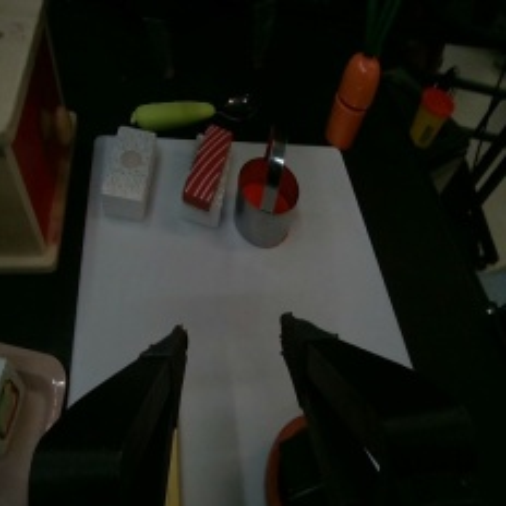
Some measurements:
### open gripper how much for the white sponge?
4 centimetres

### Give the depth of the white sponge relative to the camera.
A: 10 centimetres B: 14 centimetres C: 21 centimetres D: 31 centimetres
D

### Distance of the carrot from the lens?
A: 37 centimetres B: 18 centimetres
A

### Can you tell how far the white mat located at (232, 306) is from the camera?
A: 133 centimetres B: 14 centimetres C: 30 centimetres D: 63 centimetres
C

